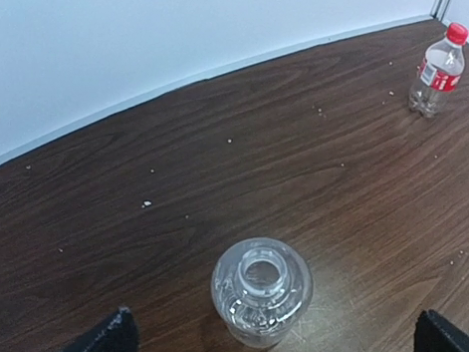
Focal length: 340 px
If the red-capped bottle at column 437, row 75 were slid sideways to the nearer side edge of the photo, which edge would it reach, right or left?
Right
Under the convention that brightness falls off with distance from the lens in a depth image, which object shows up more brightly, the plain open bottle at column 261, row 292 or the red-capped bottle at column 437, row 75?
The plain open bottle
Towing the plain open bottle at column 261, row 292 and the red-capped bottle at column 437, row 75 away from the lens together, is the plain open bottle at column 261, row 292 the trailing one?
Yes
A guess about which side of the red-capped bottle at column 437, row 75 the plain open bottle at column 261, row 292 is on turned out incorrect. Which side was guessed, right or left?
Right
